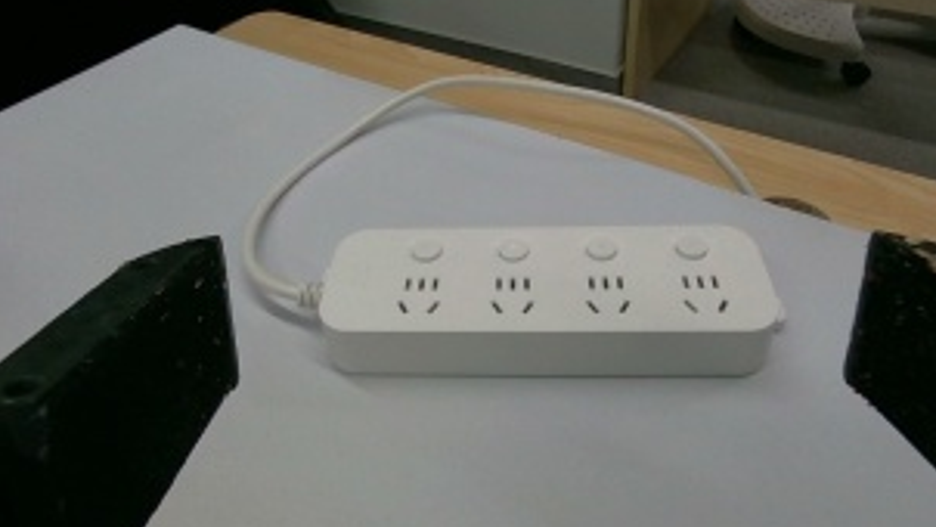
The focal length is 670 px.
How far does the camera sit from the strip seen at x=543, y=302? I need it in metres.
0.294 metres
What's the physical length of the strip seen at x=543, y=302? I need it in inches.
8.0 inches
